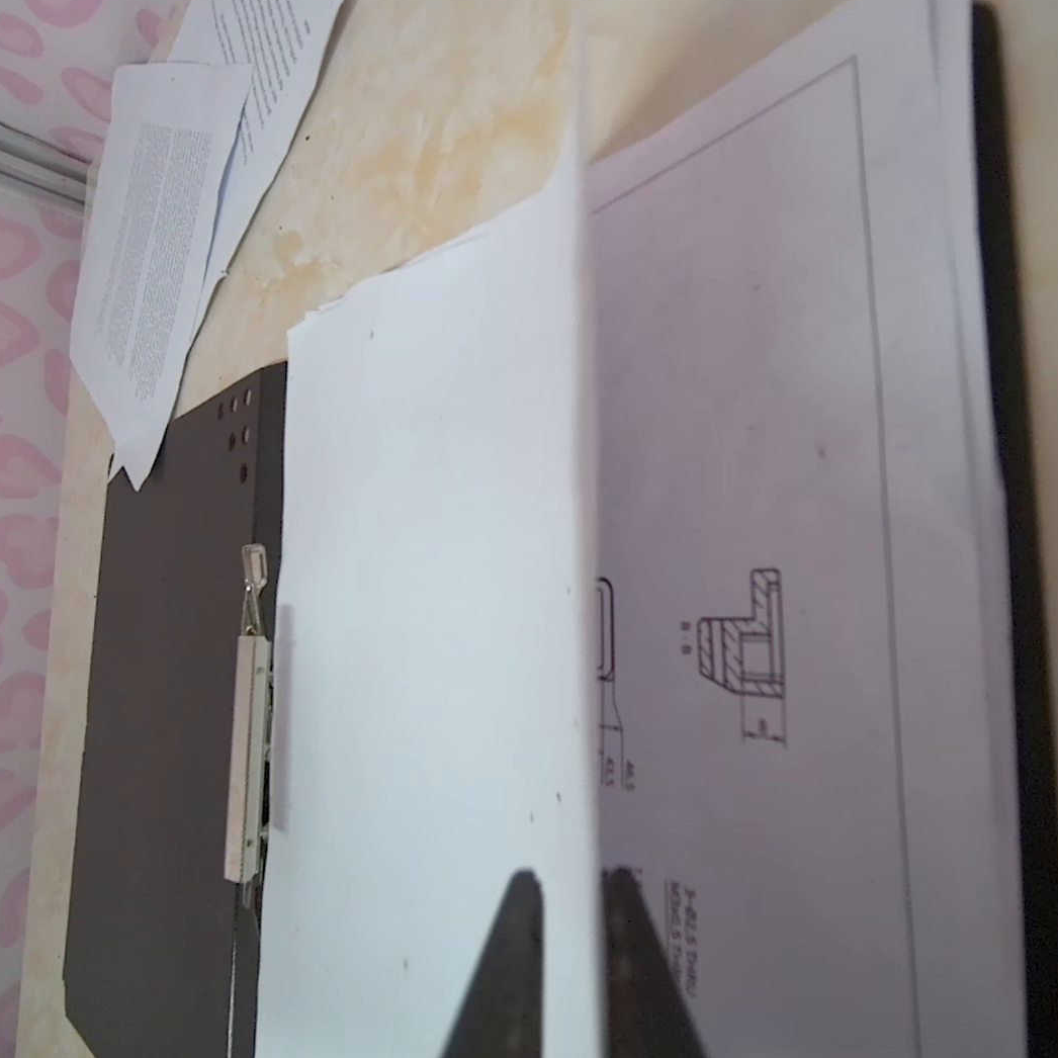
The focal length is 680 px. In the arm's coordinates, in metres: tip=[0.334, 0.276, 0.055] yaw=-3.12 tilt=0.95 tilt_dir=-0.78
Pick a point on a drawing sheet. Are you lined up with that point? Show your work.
Drawing sheet: at (804, 718)
Where the gripper would land, going straight down: (716, 843)
Error right in the picture ~ 0.017 m
Error up in the picture ~ 0.022 m
Picture right, in the arm's axes = (cos(yaw), sin(yaw)) = (cos(-3.12), sin(-3.12)) = (-1.000, -0.022)
Picture up, in the arm's axes = (-sin(yaw), cos(yaw)) = (0.022, -1.000)
Move = error right * picture right + error up * picture up = 0.017 * (-1.000, -0.022) + 0.022 * (0.022, -1.000) = (-0.017, -0.022) m
Target = tip + move = (0.334, 0.276) + (-0.017, -0.022) = (0.317, 0.254) m
Distance to move = sqrt((-0.017)**2 + (-0.022)**2) = 0.028 m
Lined up (within 0.02 m)? 0.028 >= 0.02, so no
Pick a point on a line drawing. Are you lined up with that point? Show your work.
Line drawing: at (743, 642)
Where the gripper would land, going straight down: (716, 843)
Error right in the picture ~ 0.008 m
Error up in the picture ~ 0.034 m
Picture right, in the arm's axes = (cos(yaw), sin(yaw)) = (cos(-3.12), sin(-3.12)) = (-1.000, -0.022)
Picture up, in the arm's axes = (-sin(yaw), cos(yaw)) = (0.022, -1.000)
Move = error right * picture right + error up * picture up = 0.008 * (-1.000, -0.022) + 0.034 * (0.022, -1.000) = (-0.007, -0.034) m
Target = tip + move = (0.334, 0.276) + (-0.007, -0.034) = (0.327, 0.242) m
Distance to move = sqrt((-0.007)**2 + (-0.034)**2) = 0.035 m
Lined up (within 0.02 m)? 0.035 >= 0.02, so no
